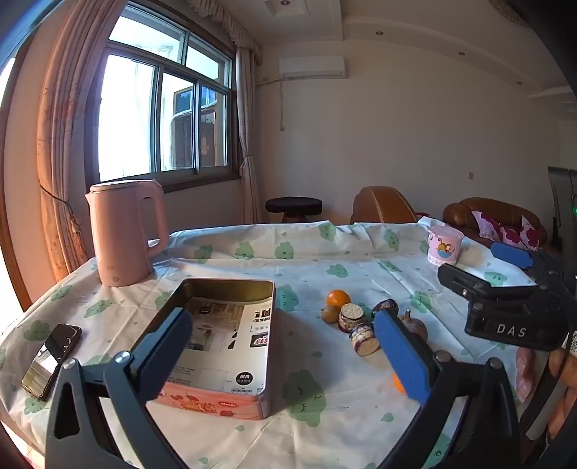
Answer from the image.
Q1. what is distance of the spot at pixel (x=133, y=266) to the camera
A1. 0.39 metres

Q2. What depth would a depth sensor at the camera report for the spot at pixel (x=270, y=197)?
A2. 2.70 metres

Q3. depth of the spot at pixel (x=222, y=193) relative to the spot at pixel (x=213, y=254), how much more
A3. 1.60 metres

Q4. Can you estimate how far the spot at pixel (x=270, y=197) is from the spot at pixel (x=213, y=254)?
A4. 2.31 metres

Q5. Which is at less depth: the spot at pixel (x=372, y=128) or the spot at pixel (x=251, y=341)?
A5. The spot at pixel (x=251, y=341)

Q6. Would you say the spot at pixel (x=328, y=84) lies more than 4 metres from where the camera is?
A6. No

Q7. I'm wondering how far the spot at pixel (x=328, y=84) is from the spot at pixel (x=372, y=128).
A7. 0.75 metres

